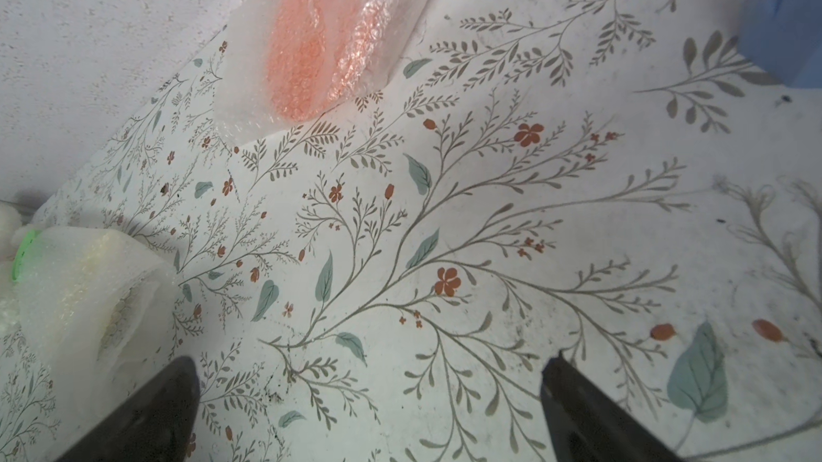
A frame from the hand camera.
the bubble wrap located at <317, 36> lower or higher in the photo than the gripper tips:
higher
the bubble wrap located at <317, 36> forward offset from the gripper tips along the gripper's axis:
0.233m
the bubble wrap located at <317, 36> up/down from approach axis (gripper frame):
up 0.059m
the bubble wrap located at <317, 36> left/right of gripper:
left
